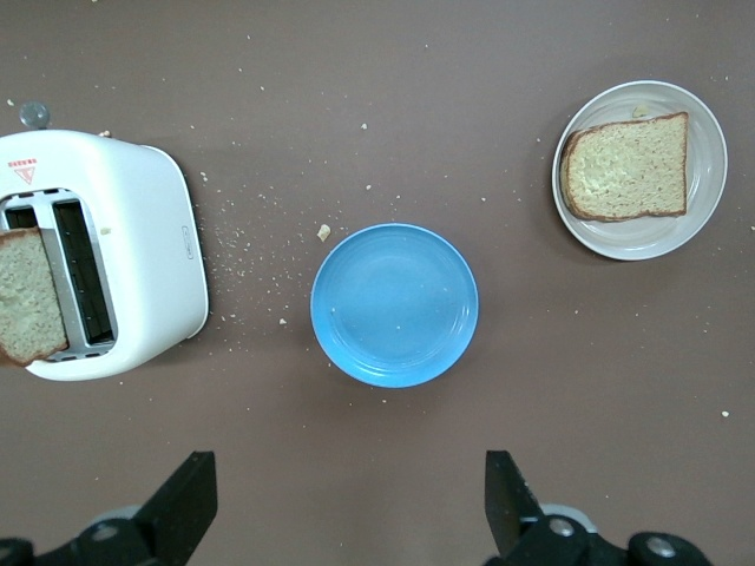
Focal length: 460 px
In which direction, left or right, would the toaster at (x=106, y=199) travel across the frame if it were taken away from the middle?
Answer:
left
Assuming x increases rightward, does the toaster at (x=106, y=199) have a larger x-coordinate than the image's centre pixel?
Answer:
no
